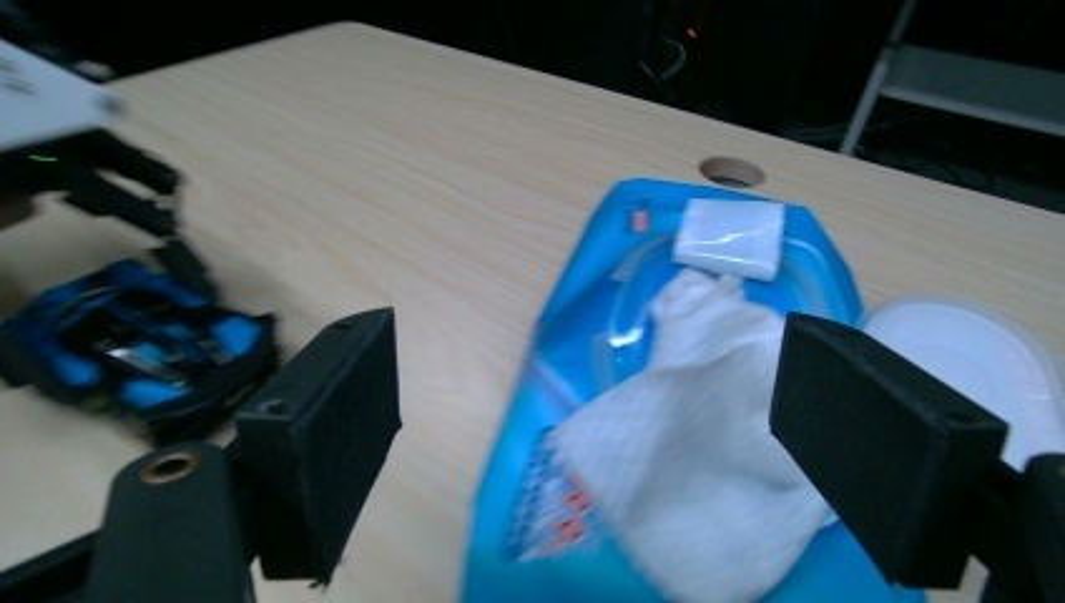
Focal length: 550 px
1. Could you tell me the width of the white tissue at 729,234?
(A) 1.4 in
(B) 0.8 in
A
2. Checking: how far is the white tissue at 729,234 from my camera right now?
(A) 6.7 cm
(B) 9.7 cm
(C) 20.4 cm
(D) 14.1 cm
C
